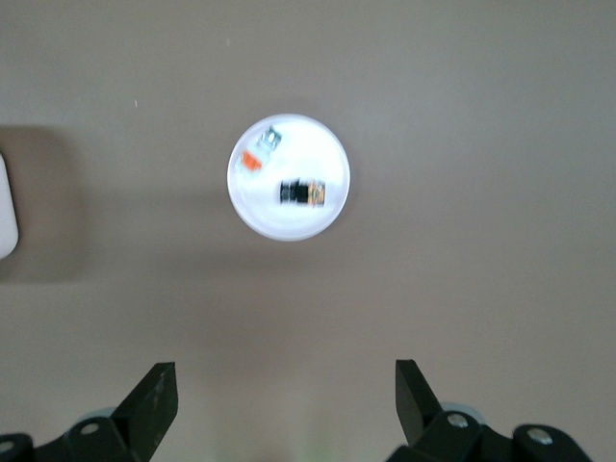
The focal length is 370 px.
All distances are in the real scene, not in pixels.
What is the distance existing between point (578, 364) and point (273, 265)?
0.536 m

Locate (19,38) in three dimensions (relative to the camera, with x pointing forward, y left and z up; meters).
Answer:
(0.550, 0.431, 0.289)

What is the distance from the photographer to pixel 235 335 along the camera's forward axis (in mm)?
633

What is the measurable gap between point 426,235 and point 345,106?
234mm

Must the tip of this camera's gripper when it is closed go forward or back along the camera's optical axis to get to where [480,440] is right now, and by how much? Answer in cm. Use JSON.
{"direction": "back", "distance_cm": 6.6}

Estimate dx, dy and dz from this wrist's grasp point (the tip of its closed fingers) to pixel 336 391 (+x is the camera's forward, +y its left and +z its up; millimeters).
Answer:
(482, -56, -217)

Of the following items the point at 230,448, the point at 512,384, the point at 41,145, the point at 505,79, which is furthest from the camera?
the point at 230,448

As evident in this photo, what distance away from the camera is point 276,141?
0.543 meters

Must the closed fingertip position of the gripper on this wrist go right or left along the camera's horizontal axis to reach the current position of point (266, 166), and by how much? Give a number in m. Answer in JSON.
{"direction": "left", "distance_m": 0.057}

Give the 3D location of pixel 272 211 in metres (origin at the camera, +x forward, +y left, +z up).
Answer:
(0.584, 0.058, 0.033)

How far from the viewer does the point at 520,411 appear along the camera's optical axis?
0.640m

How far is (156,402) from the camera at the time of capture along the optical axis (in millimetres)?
130

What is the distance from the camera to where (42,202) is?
59.9cm

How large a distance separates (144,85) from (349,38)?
312 mm

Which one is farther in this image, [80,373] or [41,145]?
[80,373]

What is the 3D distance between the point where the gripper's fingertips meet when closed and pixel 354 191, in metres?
0.437

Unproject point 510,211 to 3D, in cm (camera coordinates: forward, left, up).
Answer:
(57.1, -30.9, 3.3)

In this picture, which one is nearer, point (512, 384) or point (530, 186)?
point (530, 186)

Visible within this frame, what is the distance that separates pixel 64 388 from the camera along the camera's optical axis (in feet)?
2.192

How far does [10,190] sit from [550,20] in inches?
33.61

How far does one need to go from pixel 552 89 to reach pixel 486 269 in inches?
11.06

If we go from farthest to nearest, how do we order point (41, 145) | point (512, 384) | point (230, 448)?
point (230, 448) → point (512, 384) → point (41, 145)

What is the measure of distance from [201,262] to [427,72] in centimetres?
45.2

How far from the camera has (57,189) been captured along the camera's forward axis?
1.948 ft

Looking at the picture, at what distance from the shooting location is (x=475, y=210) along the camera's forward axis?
57.3 centimetres

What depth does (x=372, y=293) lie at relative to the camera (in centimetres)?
60.7

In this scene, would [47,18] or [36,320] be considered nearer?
[47,18]
